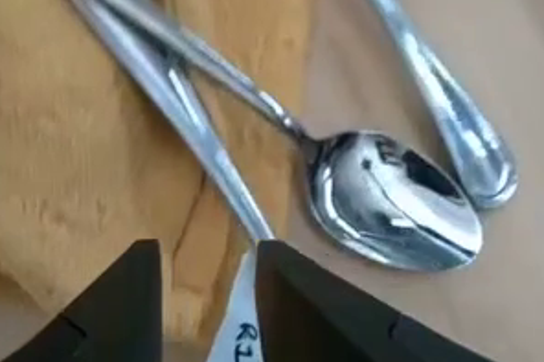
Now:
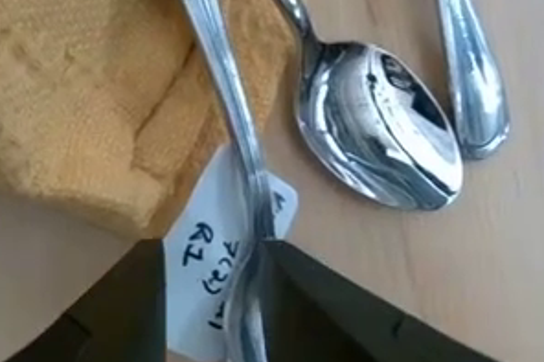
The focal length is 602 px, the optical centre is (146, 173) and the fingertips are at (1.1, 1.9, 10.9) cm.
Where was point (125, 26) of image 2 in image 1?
[143, 171]
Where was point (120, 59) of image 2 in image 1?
[144, 199]
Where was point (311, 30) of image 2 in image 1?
[304, 132]
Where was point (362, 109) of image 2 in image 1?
[365, 189]
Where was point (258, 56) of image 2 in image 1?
[263, 166]
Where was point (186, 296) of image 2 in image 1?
out of view
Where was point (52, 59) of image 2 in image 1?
[87, 215]
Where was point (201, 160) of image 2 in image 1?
[233, 267]
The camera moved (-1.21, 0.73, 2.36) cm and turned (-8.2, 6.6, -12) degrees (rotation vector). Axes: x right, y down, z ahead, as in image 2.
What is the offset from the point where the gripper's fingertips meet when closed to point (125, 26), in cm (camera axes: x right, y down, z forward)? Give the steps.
Match in image 1: (143, 171)
Lens distortion: small
Corrected for the turn = (143, 171) rotated by (8.2, -6.6, 12) degrees = (83, 76)
Shift in y = 76 - 26 = 50 px
Pixels from centre = 76 - 173 = -97 px
Depth = (focal length * move down - pixels from centre * move ahead) / shift = (602 * 0.73 - (-97) * 2.36) / 50 = (439.46 - (-228.92)) / 50 = 668.38 / 50 = 13.4 cm
Right of the camera = (x - centre x) * depth / focal length = (125 - 146) * 13.4 / 602 = -0.5 cm
Down from the camera = (y - centre y) * depth / focal length = (26 - 173) * 13.4 / 602 = -3.3 cm
Offset = (right, down, depth) - fingertips = (-0.5, -3.3, 13.4) - (1.1, 1.9, 10.9) = (-1.6, -5.2, 2.5) cm
Between the fingers? no
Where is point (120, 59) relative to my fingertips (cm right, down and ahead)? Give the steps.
Match in image 1: (144, 199)
Lens distortion: small
Corrected for the turn = (144, 199) rotated by (8.2, -6.6, 12) degrees = (78, 105)
Shift in y = 105 - 59 = 46 px
Pixels from centre = 105 - 173 = -68 px
Depth = (focal length * move down - pixels from centre * move ahead) / shift = (602 * 0.73 - (-68) * 2.36) / 46 = (439.46 - (-160.48)) / 46 = 599.94 / 46 = 13.0 cm
Right of the camera = (x - centre x) * depth / focal length = (120 - 146) * 13.0 / 602 = -0.6 cm
Down from the camera = (y - centre y) * depth / focal length = (59 - 173) * 13.0 / 602 = -2.5 cm
Offset = (right, down, depth) - fingertips = (-0.6, -2.5, 13.0) - (1.1, 1.9, 10.9) = (-1.7, -4.4, 2.1) cm
Between the fingers? no
